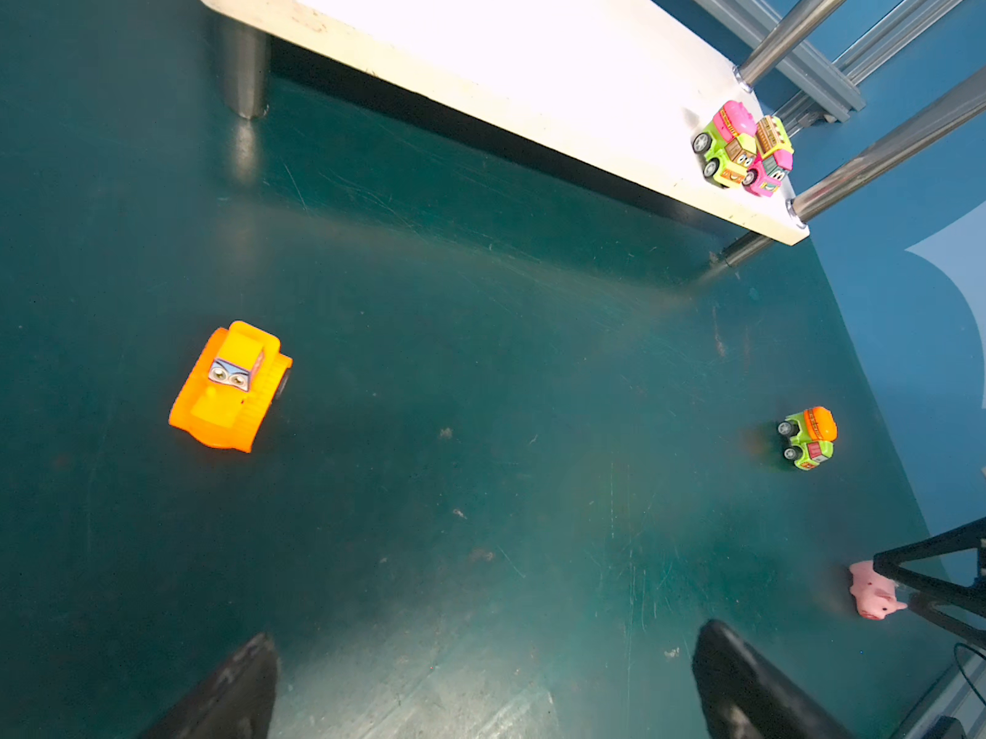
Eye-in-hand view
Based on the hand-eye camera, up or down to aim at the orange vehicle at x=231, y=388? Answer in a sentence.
Shift up.
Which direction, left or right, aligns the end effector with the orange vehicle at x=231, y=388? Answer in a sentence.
I'd say left.
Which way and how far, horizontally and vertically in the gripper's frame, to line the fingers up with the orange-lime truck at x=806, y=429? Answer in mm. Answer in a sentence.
Go 297 millimeters right and 96 millimeters down.
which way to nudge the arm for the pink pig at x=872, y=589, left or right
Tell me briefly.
Right for the pink pig at x=872, y=589.
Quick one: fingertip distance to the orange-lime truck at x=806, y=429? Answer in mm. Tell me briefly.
About 407 millimeters.
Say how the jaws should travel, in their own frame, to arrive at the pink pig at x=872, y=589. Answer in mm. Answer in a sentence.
You'd move 345 millimeters right, 207 millimeters down and 192 millimeters forward.
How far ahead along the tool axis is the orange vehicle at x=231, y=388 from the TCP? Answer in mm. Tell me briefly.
Around 76 millimeters forward.
